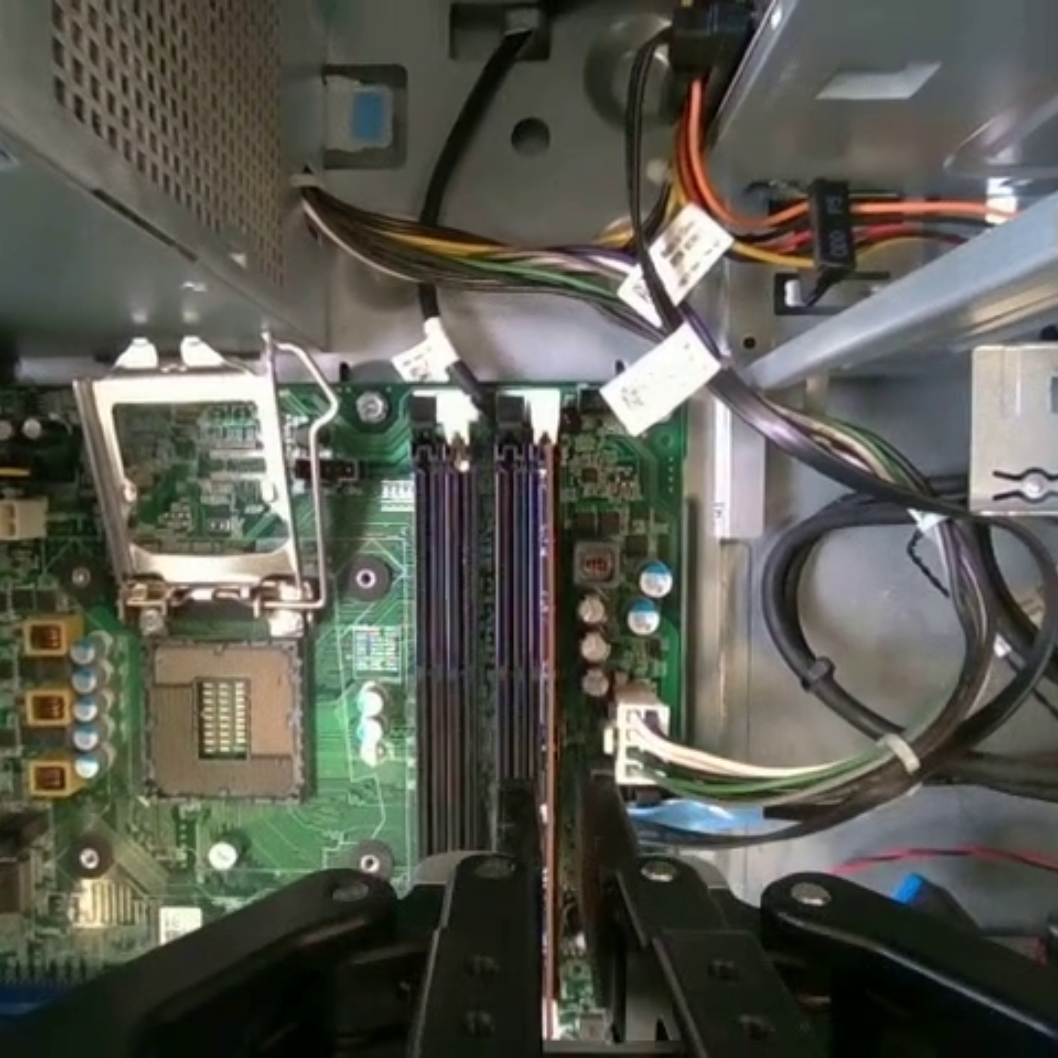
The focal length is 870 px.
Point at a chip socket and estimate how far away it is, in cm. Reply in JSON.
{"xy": [223, 699], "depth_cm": 22.6}
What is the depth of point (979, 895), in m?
0.23
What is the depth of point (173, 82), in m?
0.13
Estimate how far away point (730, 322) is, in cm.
22.1
